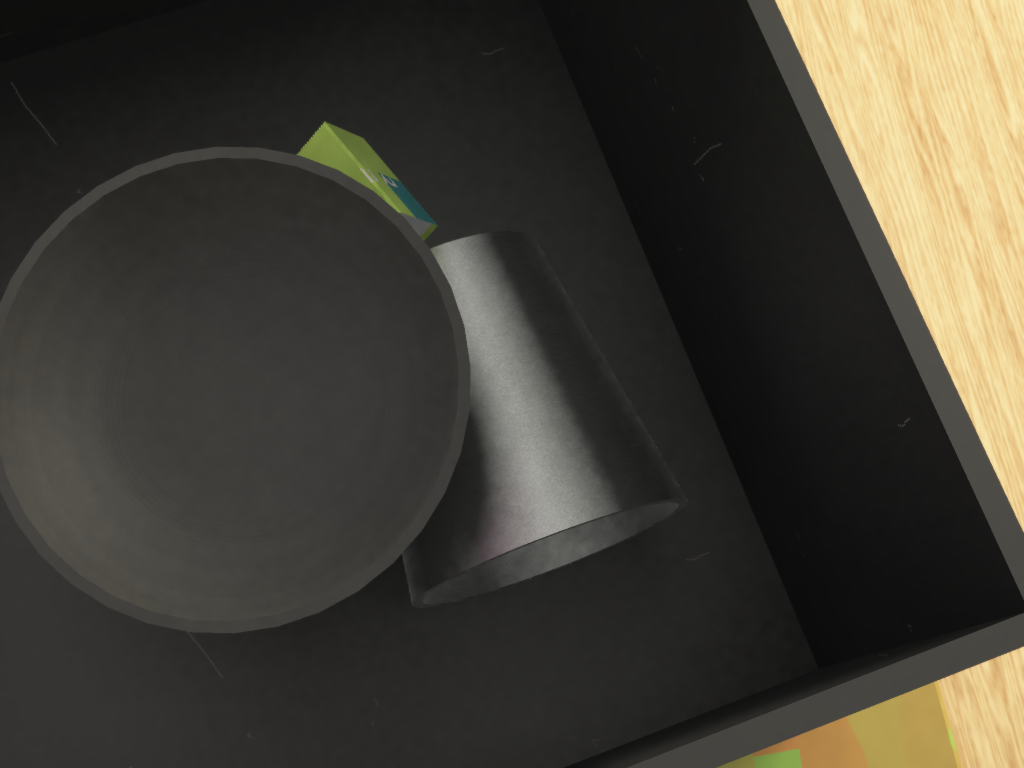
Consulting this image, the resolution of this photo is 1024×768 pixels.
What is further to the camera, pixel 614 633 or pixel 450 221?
pixel 450 221

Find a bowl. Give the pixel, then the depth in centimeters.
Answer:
(228,389), 37.5 centimeters

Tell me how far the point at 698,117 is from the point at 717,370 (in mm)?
94

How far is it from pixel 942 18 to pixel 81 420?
1199mm

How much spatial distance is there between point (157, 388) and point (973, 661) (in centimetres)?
22.0

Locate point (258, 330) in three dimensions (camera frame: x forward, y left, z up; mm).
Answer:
(377, 69, 15)

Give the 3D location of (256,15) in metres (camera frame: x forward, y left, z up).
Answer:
(0.490, 0.090, 0.130)

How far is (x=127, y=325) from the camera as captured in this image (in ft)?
1.233

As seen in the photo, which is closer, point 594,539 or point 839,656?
point 839,656

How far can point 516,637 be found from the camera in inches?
17.14

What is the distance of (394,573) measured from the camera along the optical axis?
1.441 ft

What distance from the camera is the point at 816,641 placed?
1.405ft

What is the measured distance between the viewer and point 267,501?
0.371m

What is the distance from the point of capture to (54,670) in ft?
1.402

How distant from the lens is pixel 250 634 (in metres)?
0.433

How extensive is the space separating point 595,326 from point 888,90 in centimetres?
98.5

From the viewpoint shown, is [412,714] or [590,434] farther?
[412,714]

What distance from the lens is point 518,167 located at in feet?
1.569
